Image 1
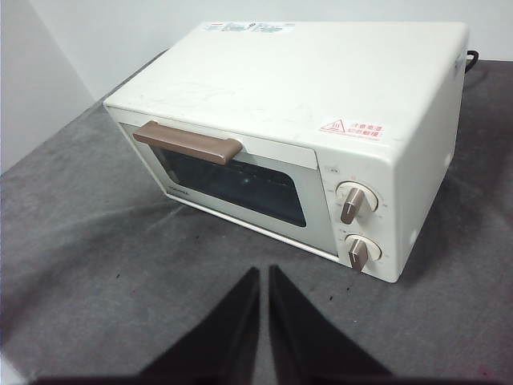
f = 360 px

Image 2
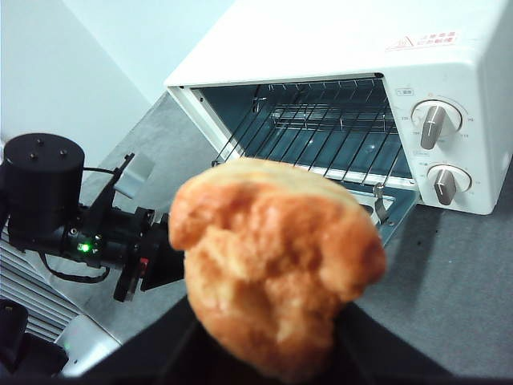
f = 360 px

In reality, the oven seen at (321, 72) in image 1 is 271 millimetres wide.
